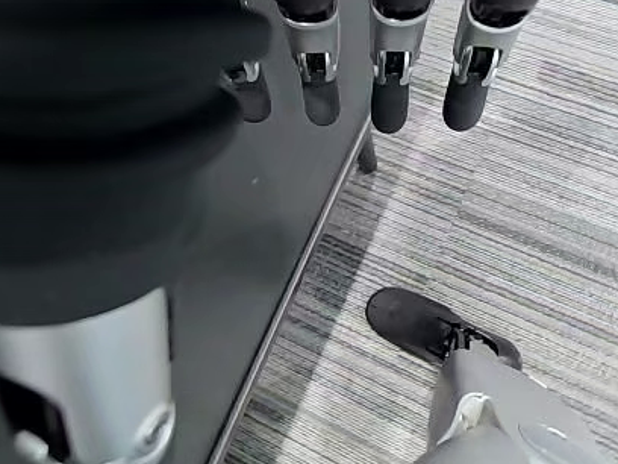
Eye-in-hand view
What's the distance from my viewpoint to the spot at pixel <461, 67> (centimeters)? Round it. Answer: About 15 centimeters.
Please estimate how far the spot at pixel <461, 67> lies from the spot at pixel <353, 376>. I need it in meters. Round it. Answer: About 0.47 meters.
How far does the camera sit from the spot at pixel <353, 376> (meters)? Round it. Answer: About 0.56 meters.
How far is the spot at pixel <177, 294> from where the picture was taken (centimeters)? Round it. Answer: About 24 centimeters.
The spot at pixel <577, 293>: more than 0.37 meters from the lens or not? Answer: Yes.
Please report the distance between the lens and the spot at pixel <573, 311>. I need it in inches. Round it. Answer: About 20 inches.
